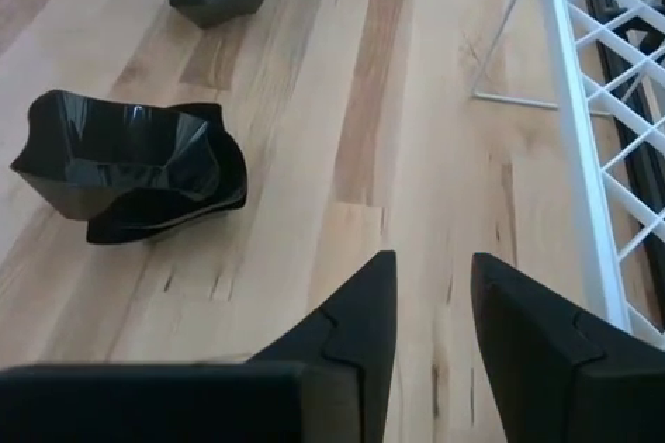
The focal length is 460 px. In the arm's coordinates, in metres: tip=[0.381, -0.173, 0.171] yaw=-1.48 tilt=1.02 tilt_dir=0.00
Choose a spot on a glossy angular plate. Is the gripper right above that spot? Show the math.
Glossy angular plate: pixel (107, 148)
Going straight down, the gripper lands at: (361, 416)
Error right in the image ≈ -0.150 m
Error up in the image ≈ 0.114 m
Image right, in the arm's axes = (cos(yaw), sin(yaw)) = (cos(-1.48), sin(-1.48)) = (0.091, -0.996)
Image up, in the arm's axes = (-sin(yaw), cos(yaw)) = (0.996, 0.091)
Move = error right * image right + error up * image up = -0.150 * (0.091, -0.996) + 0.114 * (0.996, 0.091) = (0.100, 0.160) m
Target = tip + move = (0.381, -0.173) + (0.100, 0.160) = (0.481, -0.013) m
Distance to move = sqrt(0.100^2 + 0.160^2) = 0.189 m
Lined up (within 0.02 m)? 0.189 >= 0.02, so no
